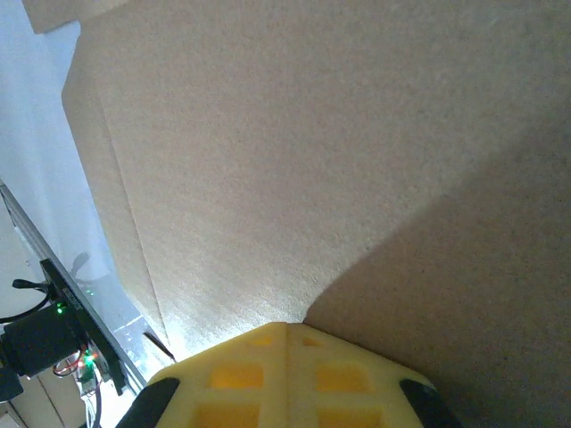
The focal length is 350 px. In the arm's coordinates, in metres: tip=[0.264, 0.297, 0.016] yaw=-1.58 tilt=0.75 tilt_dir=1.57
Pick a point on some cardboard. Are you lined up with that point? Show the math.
Cardboard: pixel (292, 160)
Where the gripper would land if it went straight down: (297, 331)
Error right in the image ≈ -0.002 m
Error up in the image ≈ 0.049 m
Image right, in the arm's axes = (cos(yaw), sin(yaw)) = (cos(-1.58), sin(-1.58)) = (-0.009, -1.000)
Image up, in the arm's axes = (-sin(yaw), cos(yaw)) = (1.000, -0.009)
Move = error right * image right + error up * image up = -0.002 * (-0.009, -1.000) + 0.049 * (1.000, -0.009) = (0.049, 0.002) m
New position = tip + move = (0.264, 0.297) + (0.049, 0.002) = (0.313, 0.299) m
Length of the move = sqrt(0.049^2 + 0.002^2) = 0.049 m
Lined up (within 0.02 m)? 0.049 >= 0.02, so no
